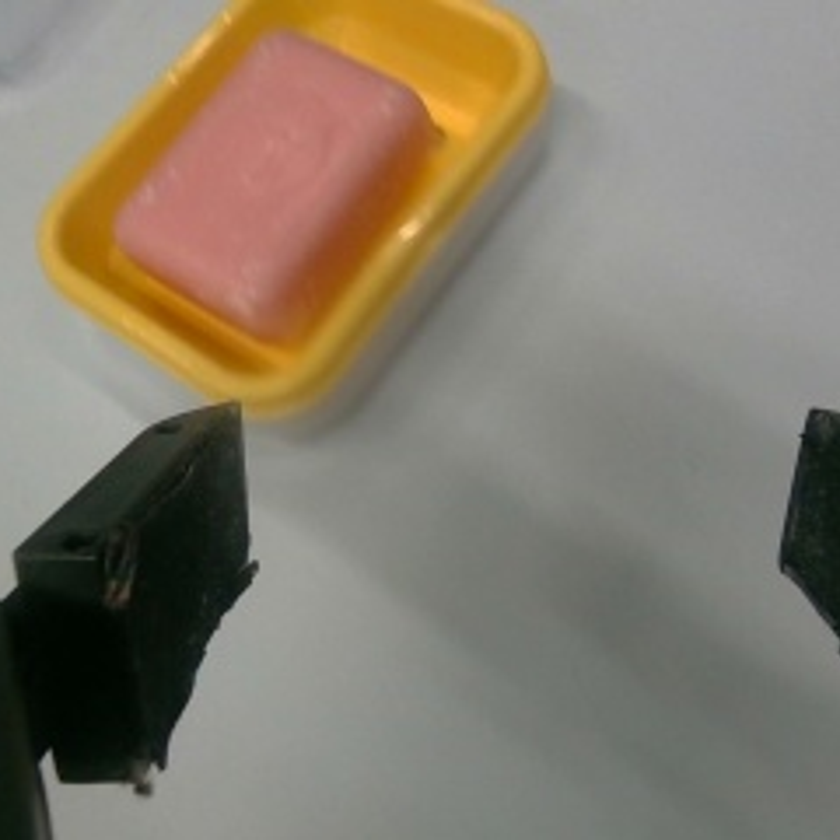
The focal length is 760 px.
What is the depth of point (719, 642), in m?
0.18
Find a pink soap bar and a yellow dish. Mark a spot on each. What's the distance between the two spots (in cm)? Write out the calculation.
Pink soap bar: pixel (246, 218), depth ≈ 18.6 cm
Yellow dish: pixel (449, 43), depth ≈ 21.6 cm
Offset in the image plane ≈ 7.7 cm
Depth offset = 21.6 - 18.6 = 3.0 cm
Straight-line distance = √(offset in the image plane² + depth offset²) = √(7.7² + 3.0²) = 8.3 cm
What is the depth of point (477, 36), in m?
0.21
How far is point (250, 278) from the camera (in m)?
0.18
